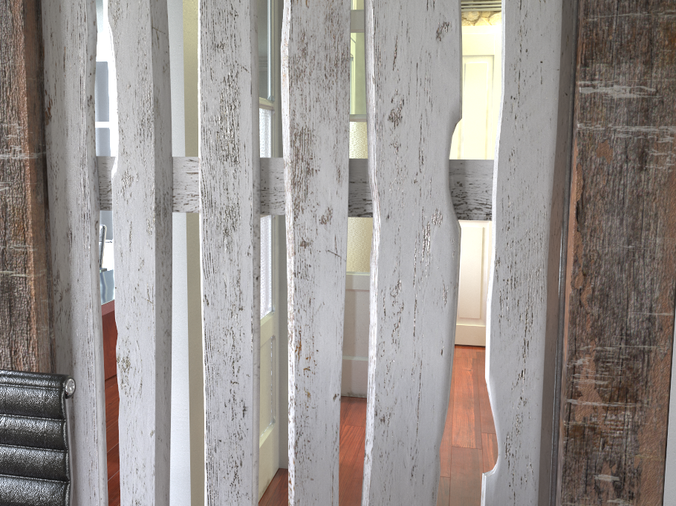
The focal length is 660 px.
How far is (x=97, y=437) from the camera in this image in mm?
1499

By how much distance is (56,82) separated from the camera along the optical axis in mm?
1391

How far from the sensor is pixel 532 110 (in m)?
1.22

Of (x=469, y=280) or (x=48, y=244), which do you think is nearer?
(x=48, y=244)

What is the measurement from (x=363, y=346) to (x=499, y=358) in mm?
2524

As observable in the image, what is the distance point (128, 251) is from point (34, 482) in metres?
0.49

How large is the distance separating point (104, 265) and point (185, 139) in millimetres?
3634

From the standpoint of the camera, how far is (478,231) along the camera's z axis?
15.4 feet

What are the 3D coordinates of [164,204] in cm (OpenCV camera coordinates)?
(-37, -10, 140)

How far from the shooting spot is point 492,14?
449 cm

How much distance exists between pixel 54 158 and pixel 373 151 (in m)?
0.70

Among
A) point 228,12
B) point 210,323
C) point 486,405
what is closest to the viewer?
point 228,12

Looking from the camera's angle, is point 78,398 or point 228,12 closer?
point 228,12

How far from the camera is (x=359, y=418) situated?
140 inches

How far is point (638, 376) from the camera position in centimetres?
122

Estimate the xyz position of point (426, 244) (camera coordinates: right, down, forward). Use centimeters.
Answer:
(17, -2, 130)

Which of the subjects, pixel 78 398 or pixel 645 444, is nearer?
pixel 645 444

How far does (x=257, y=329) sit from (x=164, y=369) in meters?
0.24

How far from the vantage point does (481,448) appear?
10.5 feet

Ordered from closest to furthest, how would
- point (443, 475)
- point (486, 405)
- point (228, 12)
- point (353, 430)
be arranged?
point (228, 12) → point (443, 475) → point (353, 430) → point (486, 405)

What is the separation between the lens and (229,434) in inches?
56.7

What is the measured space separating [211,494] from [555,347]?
802mm

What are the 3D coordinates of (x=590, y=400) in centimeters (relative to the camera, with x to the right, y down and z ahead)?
(47, 27, 124)
